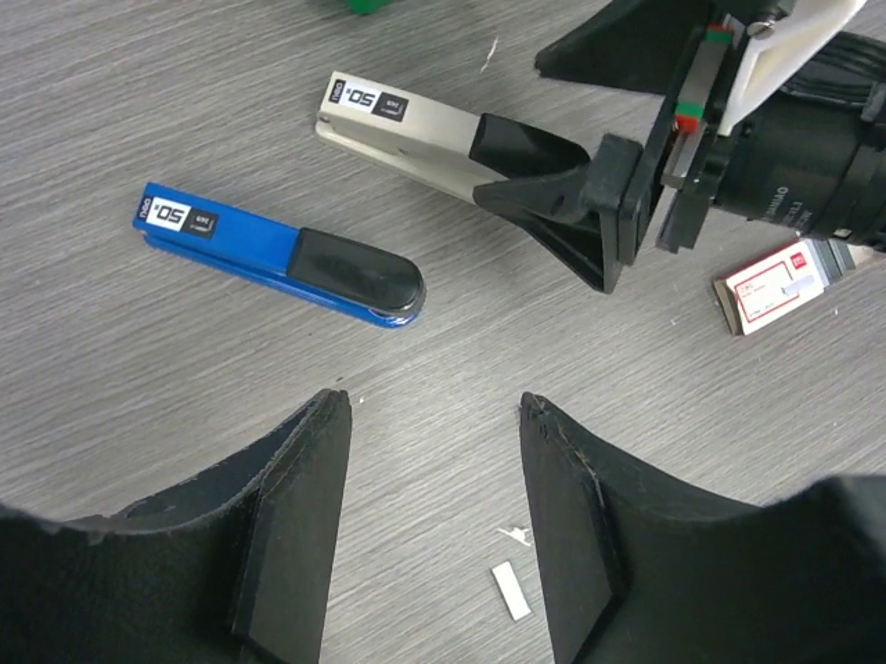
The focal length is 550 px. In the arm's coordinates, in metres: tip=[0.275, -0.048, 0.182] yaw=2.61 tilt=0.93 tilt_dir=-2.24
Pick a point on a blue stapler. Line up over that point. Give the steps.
Blue stapler: at (277, 256)
Going straight down, the gripper lands at: (384, 378)
Error right in the picture ≈ -0.055 m
Error up in the picture ≈ 0.059 m
Picture right, in the arm's axes = (cos(yaw), sin(yaw)) = (cos(2.61), sin(2.61)) = (-0.862, 0.507)
Picture up, in the arm's axes = (-sin(yaw), cos(yaw)) = (-0.507, -0.862)
Move = error right × picture right + error up × picture up = -0.055 × (-0.862, 0.507) + 0.059 × (-0.507, -0.862) = (0.017, -0.079) m
Target = tip + move = (0.275, -0.048) + (0.017, -0.079) = (0.292, -0.127) m
Length of the move = √(0.017² + (-0.079)²) = 0.081 m
Lined up before moving (within 0.02 m)? 0.081 ≥ 0.02, so no
